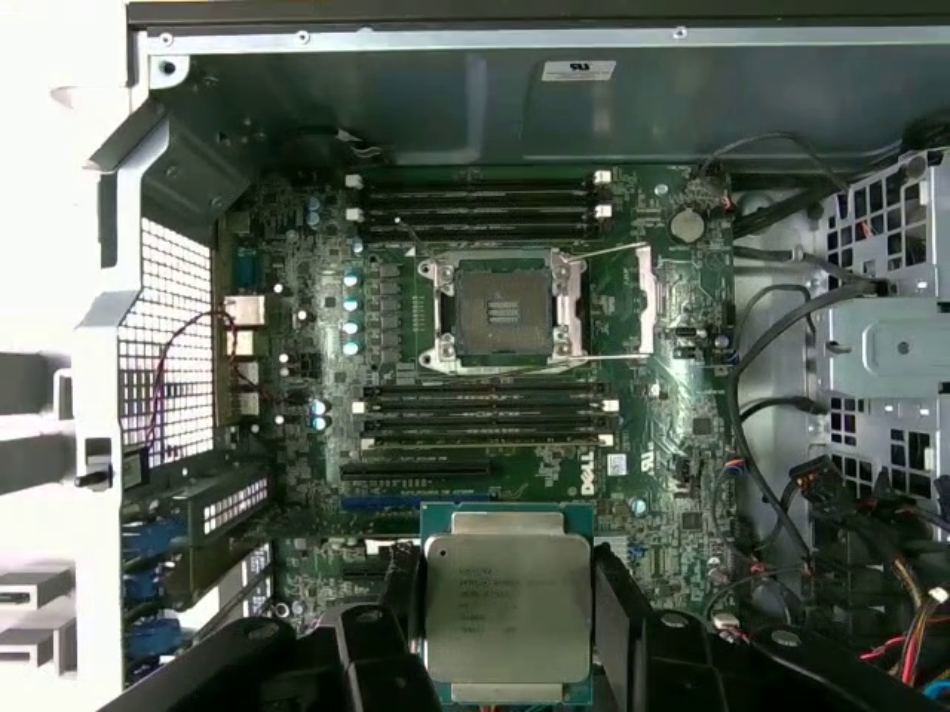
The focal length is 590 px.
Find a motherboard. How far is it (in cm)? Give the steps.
Position in the image: (477, 334)
Opposite edges: (233, 401), (724, 379)
Size in the image = √((724 - 233)² + (401 - 379)²) = 491 px
Real size ≈ 29.6 cm
Distance from the camera = focal length · real size / size in the image = 590 · 29.6 / 491 = 35.6 cm
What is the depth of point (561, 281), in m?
0.355
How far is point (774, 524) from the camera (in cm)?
36.6
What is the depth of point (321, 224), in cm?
36.1
